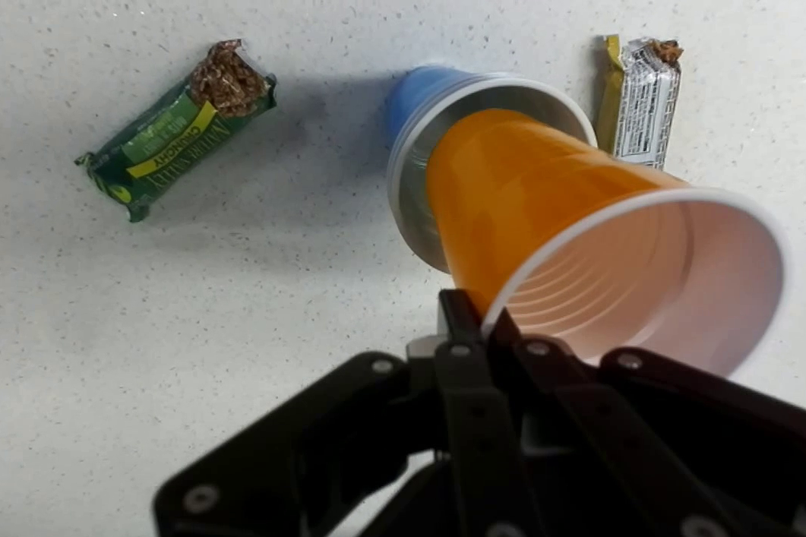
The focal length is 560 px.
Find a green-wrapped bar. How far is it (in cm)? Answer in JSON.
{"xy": [173, 140], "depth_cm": 32.2}
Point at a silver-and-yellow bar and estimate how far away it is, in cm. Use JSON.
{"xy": [642, 110], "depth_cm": 34.2}
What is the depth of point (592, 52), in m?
0.35
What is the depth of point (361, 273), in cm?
41.1
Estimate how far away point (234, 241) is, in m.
0.39
